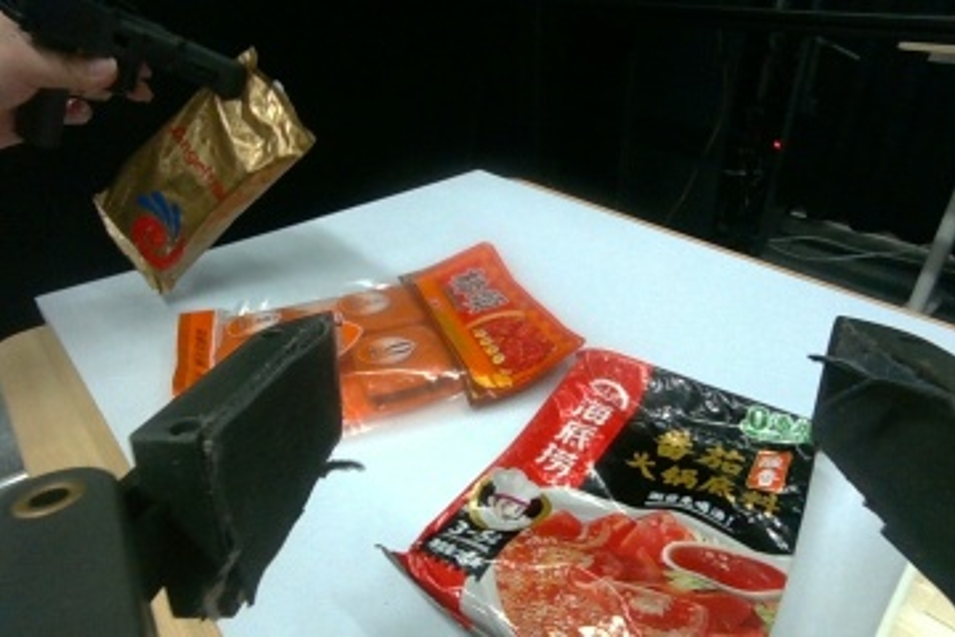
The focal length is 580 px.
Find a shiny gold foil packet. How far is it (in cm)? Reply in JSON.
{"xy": [200, 168], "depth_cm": 43.5}
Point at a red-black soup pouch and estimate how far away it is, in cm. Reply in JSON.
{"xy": [622, 518], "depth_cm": 27.0}
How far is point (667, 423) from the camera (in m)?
0.333
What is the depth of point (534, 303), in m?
0.452
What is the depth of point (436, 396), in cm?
36.6
